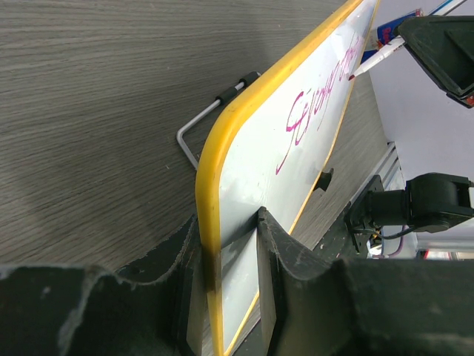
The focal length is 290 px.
Query: If the hand sits mid-frame, which side of it, right or left, has more room to spare because of the writing near (309, 101)?
Result: left
Query: Trading the positions of the marker near (386, 48) and the writing near (309, 101), which of them, the marker near (386, 48) or the writing near (309, 101), moves to the right?
Result: the writing
Query: Would you disagree or agree with calling it a mistake to say the marker near (386, 48) is left of the gripper from the camera's view?
Result: agree
Query: Would the marker near (386, 48) take up more of the picture if it were relocated to the writing near (309, 101)'s position?
Result: yes
